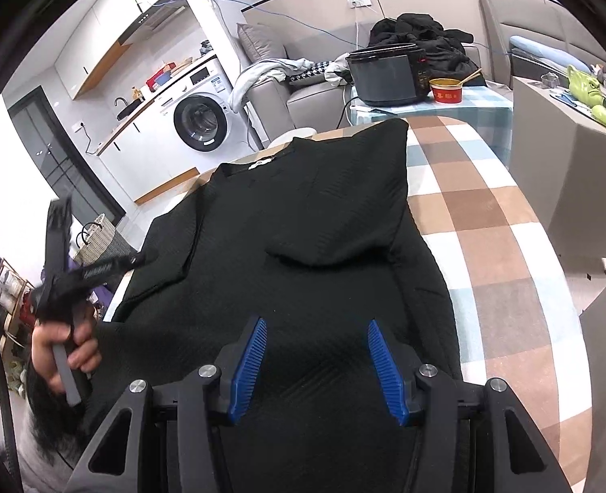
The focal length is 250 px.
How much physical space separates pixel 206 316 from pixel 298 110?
4.846ft

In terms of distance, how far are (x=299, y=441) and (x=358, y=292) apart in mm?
139

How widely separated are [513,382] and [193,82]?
2146 mm

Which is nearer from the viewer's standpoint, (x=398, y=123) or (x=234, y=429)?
(x=234, y=429)

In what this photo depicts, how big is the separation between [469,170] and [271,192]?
30.5 centimetres

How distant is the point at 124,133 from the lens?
184.0cm

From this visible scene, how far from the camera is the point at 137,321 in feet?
0.997

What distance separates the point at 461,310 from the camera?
0.173 meters

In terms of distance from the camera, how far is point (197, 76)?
1.410 metres

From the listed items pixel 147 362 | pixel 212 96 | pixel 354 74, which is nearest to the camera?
pixel 147 362

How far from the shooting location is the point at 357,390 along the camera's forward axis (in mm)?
161

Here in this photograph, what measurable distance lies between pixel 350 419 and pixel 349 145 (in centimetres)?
39.1

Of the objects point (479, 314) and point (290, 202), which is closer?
point (479, 314)

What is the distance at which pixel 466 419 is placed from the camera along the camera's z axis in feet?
0.186

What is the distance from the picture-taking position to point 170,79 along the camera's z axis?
150.7cm

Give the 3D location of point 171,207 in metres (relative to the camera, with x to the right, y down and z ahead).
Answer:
(-0.334, -0.103, 0.563)

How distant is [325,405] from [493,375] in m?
0.135

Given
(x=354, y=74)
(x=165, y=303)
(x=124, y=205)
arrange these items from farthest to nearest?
(x=124, y=205) → (x=354, y=74) → (x=165, y=303)

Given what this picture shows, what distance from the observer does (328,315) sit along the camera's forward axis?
0.683ft

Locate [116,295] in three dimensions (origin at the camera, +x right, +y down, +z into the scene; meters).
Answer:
(-0.381, 0.091, 0.392)

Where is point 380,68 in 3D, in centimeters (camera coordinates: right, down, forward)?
(25.8, -62.9, 66.9)

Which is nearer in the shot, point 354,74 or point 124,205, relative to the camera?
point 354,74

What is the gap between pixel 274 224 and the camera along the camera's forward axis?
332 millimetres
